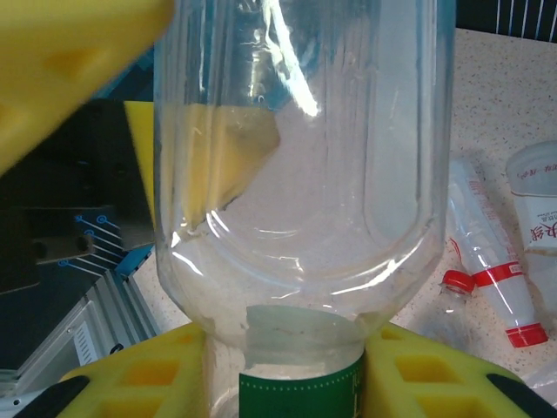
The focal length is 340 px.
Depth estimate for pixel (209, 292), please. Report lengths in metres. 0.071 m
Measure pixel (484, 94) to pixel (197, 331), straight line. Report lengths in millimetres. 538 mm
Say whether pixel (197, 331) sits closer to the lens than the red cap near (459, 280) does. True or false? True
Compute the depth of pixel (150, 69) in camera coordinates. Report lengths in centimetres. 56.5 cm
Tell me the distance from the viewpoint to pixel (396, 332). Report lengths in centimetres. 8.1 cm
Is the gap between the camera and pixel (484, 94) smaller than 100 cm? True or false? True
